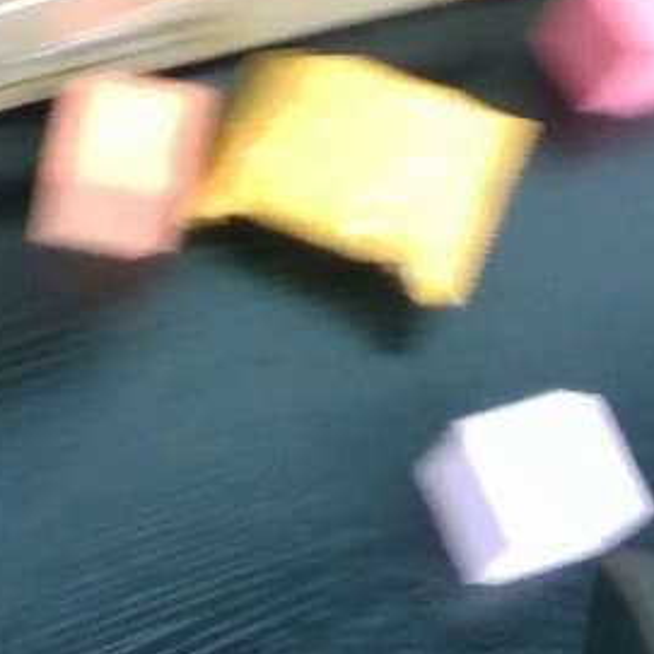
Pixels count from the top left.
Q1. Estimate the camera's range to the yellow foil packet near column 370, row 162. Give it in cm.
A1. 44.5

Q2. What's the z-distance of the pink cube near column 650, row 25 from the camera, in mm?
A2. 476

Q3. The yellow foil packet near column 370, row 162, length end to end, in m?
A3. 0.094

